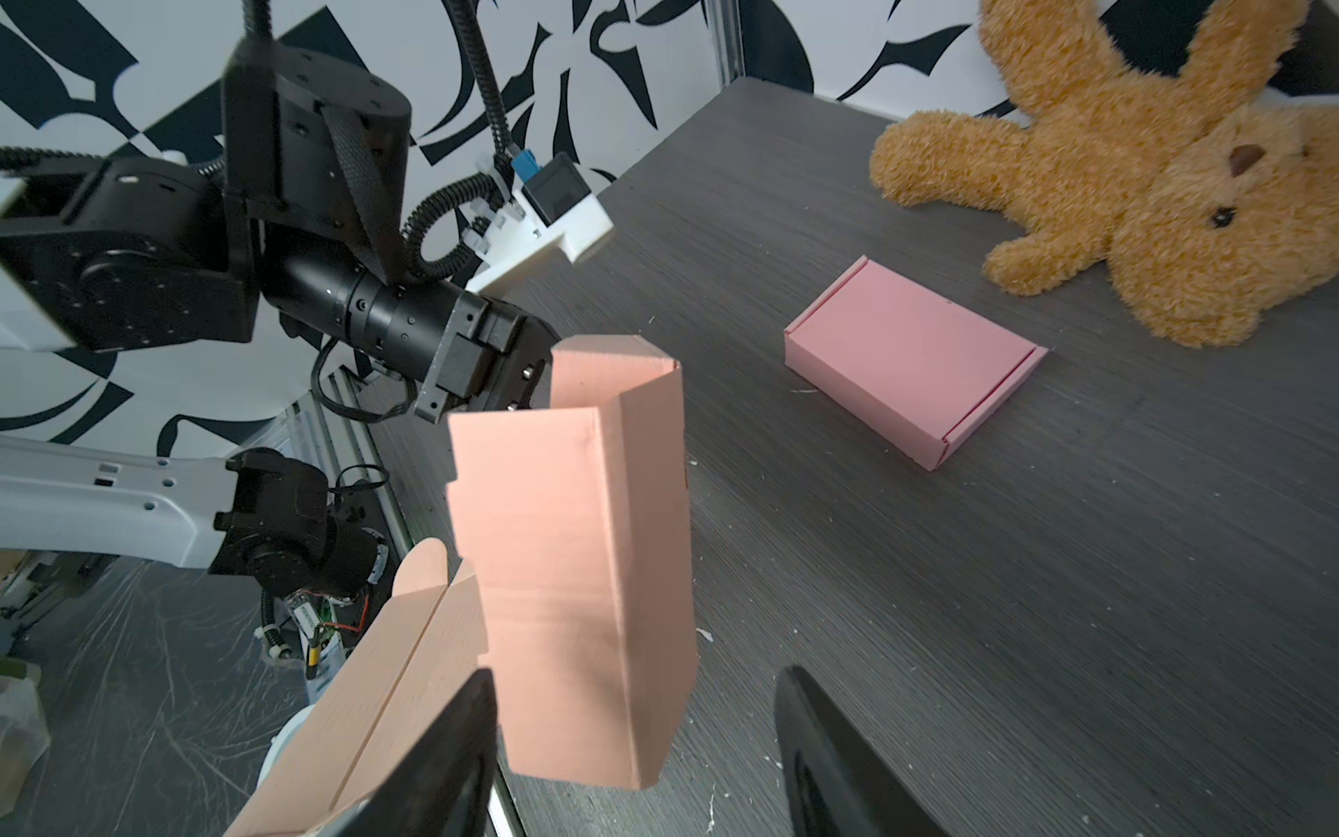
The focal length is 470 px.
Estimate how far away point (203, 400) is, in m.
0.598
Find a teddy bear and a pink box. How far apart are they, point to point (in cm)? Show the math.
Teddy bear: pixel (1178, 181), depth ≈ 30.9 cm
Pink box: pixel (913, 361), depth ≈ 35.9 cm
Offset across the image ≈ 17.9 cm
Depth offset = 35.9 - 30.9 = 5.0 cm
Straight-line distance = √(offset across the image² + depth offset²) = √(17.9² + 5.0²) = 18.6 cm
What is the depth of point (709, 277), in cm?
52.6
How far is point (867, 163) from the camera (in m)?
0.535
